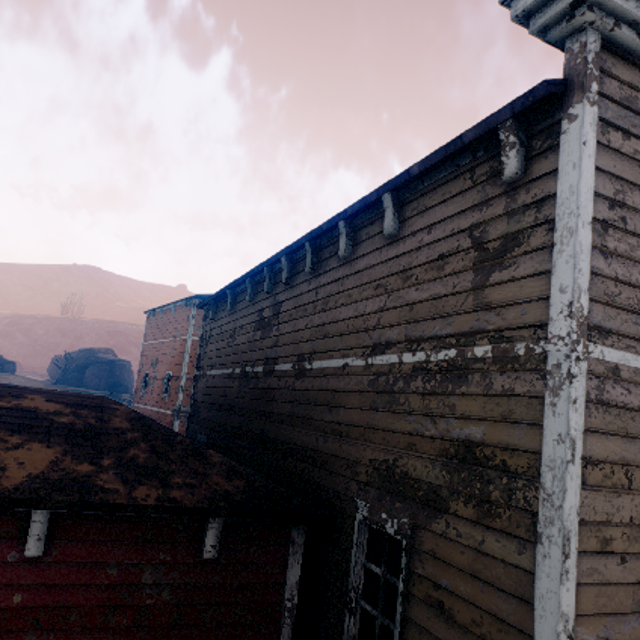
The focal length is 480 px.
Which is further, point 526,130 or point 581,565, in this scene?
point 526,130

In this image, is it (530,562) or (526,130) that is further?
(526,130)

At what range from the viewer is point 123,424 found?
619cm

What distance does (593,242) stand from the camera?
13.3ft

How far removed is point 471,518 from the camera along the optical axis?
4.20 metres

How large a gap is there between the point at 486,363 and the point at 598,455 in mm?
1077

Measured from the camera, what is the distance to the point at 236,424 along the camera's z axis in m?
10.1

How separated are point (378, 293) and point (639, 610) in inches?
152

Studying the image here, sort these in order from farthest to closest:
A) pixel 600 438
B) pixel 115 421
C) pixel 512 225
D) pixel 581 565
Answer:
pixel 115 421
pixel 512 225
pixel 600 438
pixel 581 565

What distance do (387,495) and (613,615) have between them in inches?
83.8

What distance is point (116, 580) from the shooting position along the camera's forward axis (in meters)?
4.66

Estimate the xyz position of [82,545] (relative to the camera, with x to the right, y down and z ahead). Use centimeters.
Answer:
(-243, 231, 456)

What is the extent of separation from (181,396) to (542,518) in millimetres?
22217

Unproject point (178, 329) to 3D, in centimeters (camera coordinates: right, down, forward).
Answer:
(-784, 61, 2583)

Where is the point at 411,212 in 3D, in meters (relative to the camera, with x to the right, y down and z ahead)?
(1.04, -1.25, 5.93)

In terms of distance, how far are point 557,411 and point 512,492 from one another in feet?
2.45

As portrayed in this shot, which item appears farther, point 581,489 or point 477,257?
point 477,257

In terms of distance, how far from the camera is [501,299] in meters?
4.44

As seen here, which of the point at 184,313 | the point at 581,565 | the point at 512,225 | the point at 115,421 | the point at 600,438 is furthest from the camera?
the point at 184,313

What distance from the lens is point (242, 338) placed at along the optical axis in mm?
10824

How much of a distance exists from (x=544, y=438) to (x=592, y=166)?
7.05ft

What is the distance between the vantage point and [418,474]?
487 centimetres

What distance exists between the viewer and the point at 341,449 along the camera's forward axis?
245 inches
